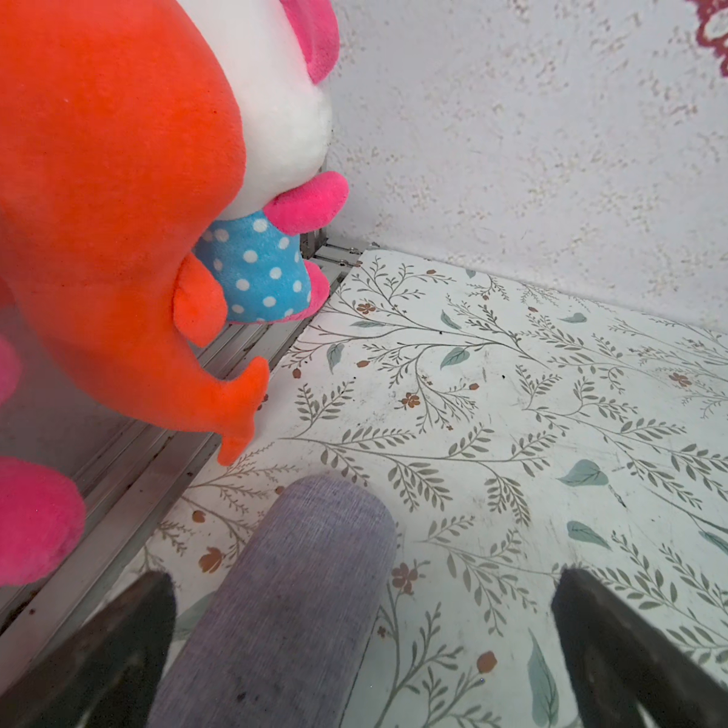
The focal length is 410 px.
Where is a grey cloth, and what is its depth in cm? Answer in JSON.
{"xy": [265, 668], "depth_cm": 14.2}
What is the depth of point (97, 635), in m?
0.071
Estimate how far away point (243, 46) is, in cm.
15.6
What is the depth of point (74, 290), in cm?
14.0
